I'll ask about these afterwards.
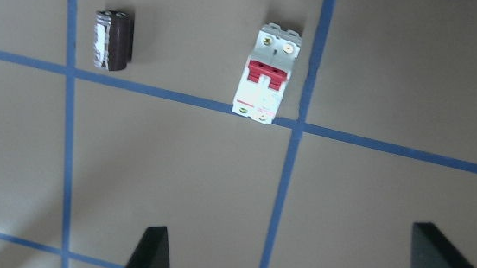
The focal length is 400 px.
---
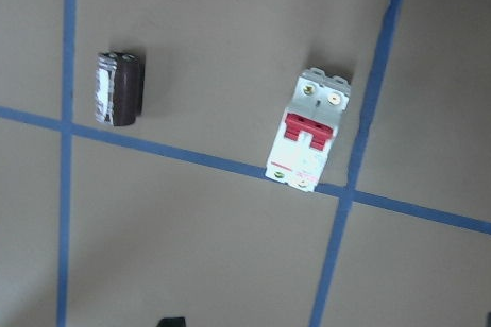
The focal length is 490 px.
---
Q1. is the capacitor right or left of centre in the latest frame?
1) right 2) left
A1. 2)

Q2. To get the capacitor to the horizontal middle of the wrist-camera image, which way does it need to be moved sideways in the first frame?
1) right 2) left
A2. 1)

